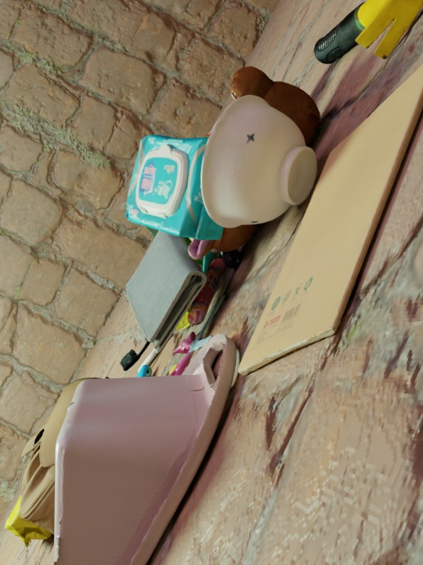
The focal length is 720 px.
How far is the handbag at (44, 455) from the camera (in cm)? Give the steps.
Edge pixels: (76, 380), (34, 524)
Physical size ≈ 19.7 cm
Size in pixels = sqrt((76 - 34)^2 + (524 - 380)^2) = 150 px
Depth = focal length * physical size / size in pixels = 720 * 19.7 / 150 = 94.6 cm
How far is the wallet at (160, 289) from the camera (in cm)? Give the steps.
Edge pixels: (187, 246), (137, 323)
Physical size ≈ 10.1 cm
Size in pixels = sqrt((187 - 137)^2 + (323 - 246)^2) = 92 px
Depth = focal length * physical size / size in pixels = 720 * 10.1 / 92 = 79.0 cm
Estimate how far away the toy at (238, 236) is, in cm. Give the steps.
Edge pixels: (252, 66), (203, 256)
Physical size ≈ 20.3 cm
Size in pixels = sqrt((252 - 203)^2 + (256 - 66)^2) = 196 px
Depth = focal length * physical size / size in pixels = 720 * 20.3 / 196 = 74.6 cm
